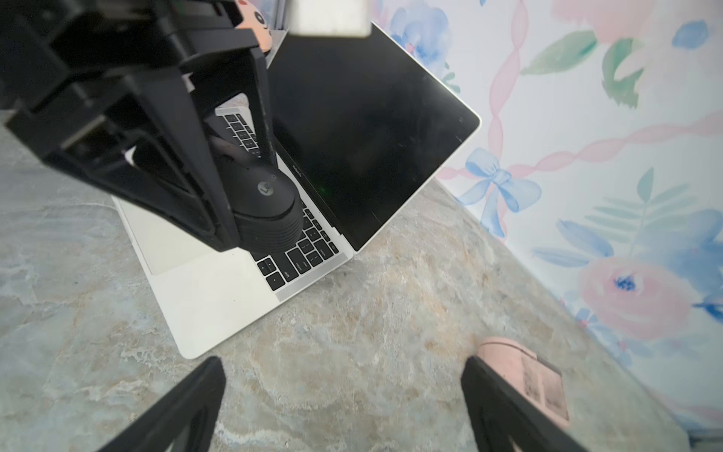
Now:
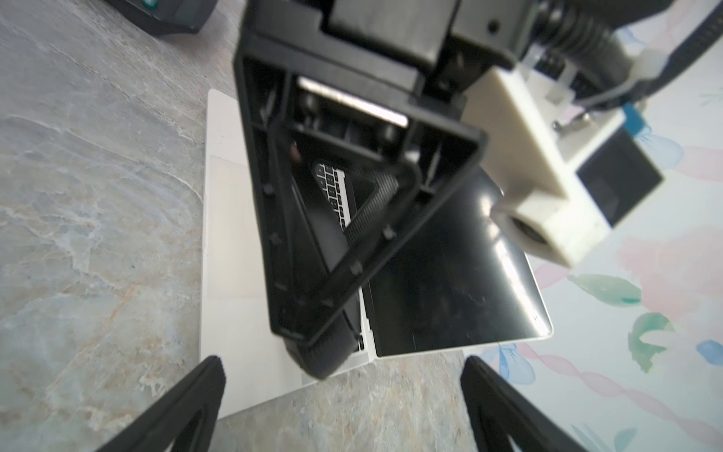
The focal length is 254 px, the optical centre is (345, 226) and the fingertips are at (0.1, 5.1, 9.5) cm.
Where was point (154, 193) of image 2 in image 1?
[70, 224]
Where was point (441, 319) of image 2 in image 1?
[387, 183]
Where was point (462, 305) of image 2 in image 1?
[398, 158]
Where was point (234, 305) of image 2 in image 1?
[181, 270]
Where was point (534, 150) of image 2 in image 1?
out of view
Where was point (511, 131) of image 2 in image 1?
out of view
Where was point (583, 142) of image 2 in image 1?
out of view
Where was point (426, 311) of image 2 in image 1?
[373, 186]
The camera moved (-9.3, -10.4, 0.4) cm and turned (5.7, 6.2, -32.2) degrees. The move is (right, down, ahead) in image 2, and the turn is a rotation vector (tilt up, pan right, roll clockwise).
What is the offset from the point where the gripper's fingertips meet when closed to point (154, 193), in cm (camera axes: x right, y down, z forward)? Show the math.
Same point in image 1: (70, 224)
Lens distortion: small
Corrected for the turn = (70, 224) rotated by (-5.7, -6.2, 32.2) degrees = (56, 80)
Disparity in y = 80 - 193 = -113 px
Pixels from centre = 80 - 226 = -146 px
Depth = (focal length · move down - pixels from centre · move ahead) / disparity = (254 · (-10.4) - (-146) · 0.4) / (-113) = (-2641.6 - (-58.4)) / (-113) = -2583.2 / (-113) = 22.9 cm
Right of the camera ≈ -17.2 cm
Down from the camera ≈ -2.8 cm
From the fingertips = (right, down, depth) - fingertips = (-17.2, -2.8, 22.9) - (0.1, 5.1, 9.5) = (-17.3, -7.9, 13.4) cm
Between the fingers? no
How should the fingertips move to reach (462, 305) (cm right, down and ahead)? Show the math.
Same point in image 1: (398, 158)
Lens distortion: small, but non-square pixels can throw off triangulation
Estimated depth ≈ 31.7 cm
Right of the camera ≈ 14.7 cm
Down from the camera ≈ 9.3 cm
From the fingertips = (right, down, depth) - fingertips = (14.7, 9.3, 31.7) - (0.1, 5.1, 9.5) = (14.6, 4.2, 22.2) cm
Between the fingers? no
